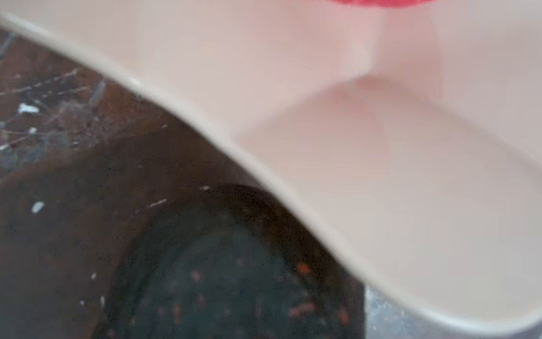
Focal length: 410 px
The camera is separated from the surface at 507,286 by 6.7 cm.
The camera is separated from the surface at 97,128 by 11.1 cm.
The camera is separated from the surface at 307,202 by 6.4 cm.
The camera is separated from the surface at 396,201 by 7.1 cm.
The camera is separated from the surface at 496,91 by 10.0 cm.
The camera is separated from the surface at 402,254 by 6.4 cm.
